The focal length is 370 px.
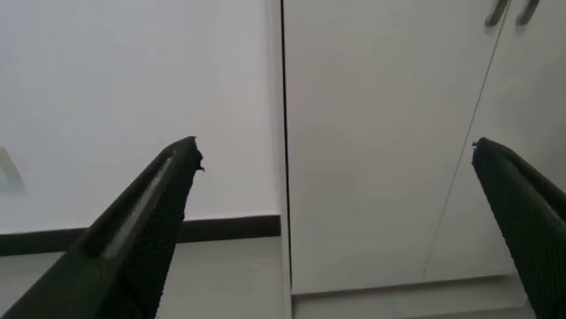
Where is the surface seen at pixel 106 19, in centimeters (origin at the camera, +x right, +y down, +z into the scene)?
(-27.3, -21.7, 58.4)

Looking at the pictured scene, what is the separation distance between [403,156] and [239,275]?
18.68 inches

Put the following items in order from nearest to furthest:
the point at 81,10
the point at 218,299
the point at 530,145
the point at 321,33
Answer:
the point at 321,33, the point at 530,145, the point at 81,10, the point at 218,299

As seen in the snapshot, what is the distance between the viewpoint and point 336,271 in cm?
58.1

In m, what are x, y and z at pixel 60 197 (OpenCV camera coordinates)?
(-0.443, 0.075, 0.753)

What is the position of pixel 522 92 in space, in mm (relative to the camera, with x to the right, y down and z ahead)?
(285, -80, 413)

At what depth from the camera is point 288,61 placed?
365 mm

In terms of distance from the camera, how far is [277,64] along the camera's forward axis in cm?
36.4

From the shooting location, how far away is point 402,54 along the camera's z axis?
1.233ft

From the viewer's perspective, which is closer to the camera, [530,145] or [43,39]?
[530,145]

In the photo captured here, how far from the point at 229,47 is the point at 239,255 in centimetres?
44.0

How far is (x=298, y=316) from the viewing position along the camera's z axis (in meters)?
0.697

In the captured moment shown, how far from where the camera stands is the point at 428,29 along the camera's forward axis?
0.364 meters

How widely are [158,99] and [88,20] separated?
0.156 metres

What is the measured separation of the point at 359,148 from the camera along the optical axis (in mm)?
440

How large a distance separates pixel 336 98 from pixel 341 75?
26mm

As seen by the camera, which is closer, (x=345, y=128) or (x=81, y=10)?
(x=345, y=128)

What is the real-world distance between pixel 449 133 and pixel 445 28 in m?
0.133

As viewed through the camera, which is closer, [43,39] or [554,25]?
[554,25]

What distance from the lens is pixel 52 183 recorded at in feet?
2.409

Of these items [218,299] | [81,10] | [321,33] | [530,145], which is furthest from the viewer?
[218,299]

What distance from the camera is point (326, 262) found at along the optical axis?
56.4 cm

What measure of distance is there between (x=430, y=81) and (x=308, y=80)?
0.457 feet
